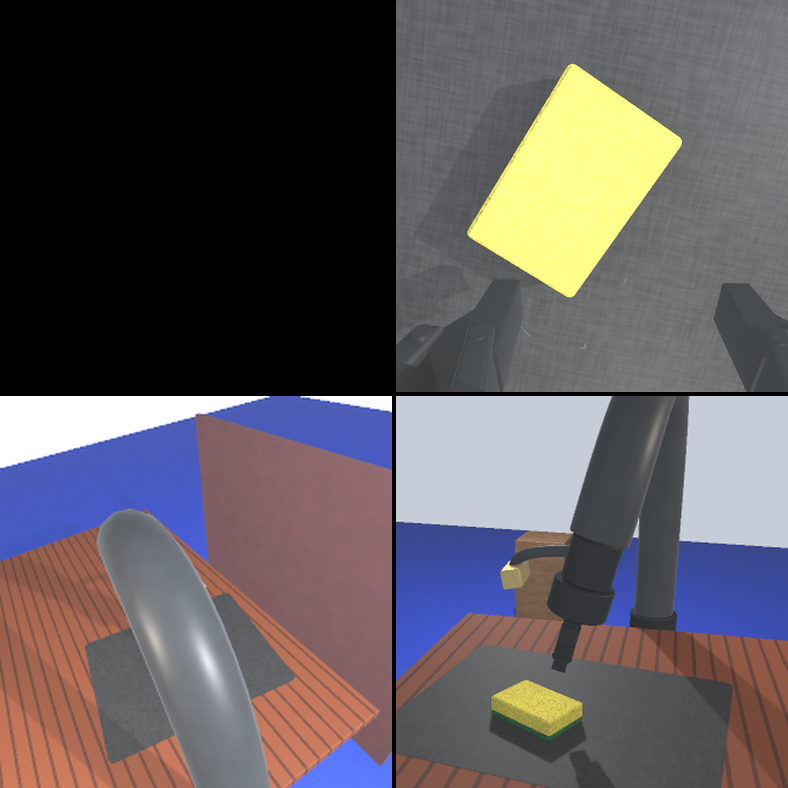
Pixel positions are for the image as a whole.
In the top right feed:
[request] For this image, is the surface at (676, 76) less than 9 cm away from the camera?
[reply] no
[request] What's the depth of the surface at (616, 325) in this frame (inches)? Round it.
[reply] 8 in
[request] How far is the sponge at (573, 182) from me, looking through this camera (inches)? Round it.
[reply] 6 in
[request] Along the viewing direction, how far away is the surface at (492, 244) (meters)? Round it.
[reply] 0.16 m
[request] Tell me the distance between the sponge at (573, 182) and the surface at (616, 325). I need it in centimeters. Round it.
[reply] 10 cm
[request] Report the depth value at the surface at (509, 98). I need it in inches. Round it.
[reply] 7 in
